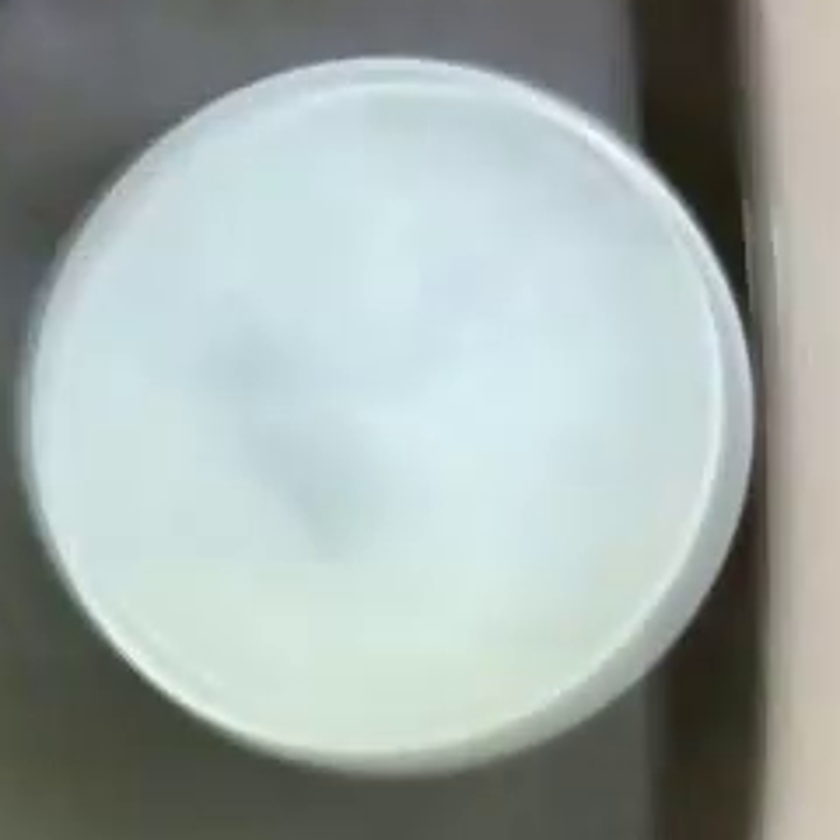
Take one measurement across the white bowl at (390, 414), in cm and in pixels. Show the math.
Real size: about 11.7 cm
Opposite edges: (136, 671), (646, 162)
Size in the image = sqrt((646 - 136)^2 + (671 - 162)^2) = 721 px
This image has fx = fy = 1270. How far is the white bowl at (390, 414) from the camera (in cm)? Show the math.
Distance from the camera = focal length * real size / size in the image = 1270 * 11.7 / 721 = 20.6 cm
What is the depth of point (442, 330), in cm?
19.9
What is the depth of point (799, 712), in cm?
26.6
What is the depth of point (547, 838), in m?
0.27
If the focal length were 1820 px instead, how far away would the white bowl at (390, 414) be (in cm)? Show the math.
Distance from the camera = focal length * real size / size in the image = 1820 * 11.7 / 721 = 29.5 cm
